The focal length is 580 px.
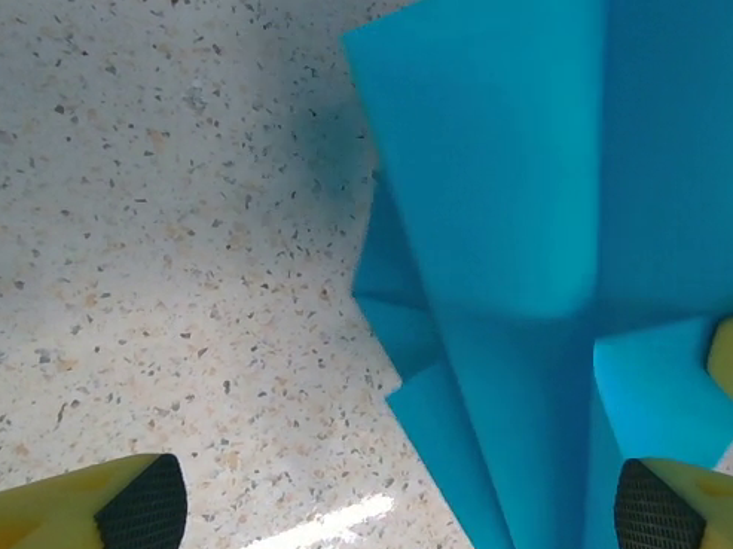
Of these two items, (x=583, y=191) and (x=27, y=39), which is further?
(x=27, y=39)

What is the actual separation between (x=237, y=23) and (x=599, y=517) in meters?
0.191

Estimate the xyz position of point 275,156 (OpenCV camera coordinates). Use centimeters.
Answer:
(-3.2, -4.1, 20.6)

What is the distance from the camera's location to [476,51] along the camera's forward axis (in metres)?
0.141

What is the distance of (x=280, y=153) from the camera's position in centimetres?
20.7

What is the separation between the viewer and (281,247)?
0.206 metres

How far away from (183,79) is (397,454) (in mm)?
157

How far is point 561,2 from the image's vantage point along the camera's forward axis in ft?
0.449

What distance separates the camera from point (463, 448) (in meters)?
0.159

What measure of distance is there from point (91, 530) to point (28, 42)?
0.491 ft

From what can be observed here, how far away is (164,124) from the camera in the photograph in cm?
18.6

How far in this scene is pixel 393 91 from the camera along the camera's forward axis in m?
0.147

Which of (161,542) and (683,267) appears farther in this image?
(683,267)

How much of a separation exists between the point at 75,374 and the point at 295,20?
141mm

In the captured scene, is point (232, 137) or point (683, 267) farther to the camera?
point (232, 137)

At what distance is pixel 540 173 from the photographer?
0.143m

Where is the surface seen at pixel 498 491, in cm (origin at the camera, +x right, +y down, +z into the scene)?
(3.6, 5.9, 15.7)

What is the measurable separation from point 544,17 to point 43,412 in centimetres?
17.0

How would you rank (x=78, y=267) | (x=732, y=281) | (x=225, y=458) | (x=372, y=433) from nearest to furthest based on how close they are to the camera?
(x=732, y=281), (x=78, y=267), (x=225, y=458), (x=372, y=433)

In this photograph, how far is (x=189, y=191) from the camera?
18.9cm

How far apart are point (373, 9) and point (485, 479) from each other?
0.181 metres

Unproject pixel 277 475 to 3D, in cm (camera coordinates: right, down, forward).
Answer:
(-3.1, 6.9, 20.1)

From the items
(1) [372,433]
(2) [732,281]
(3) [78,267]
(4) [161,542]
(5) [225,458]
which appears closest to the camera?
(4) [161,542]
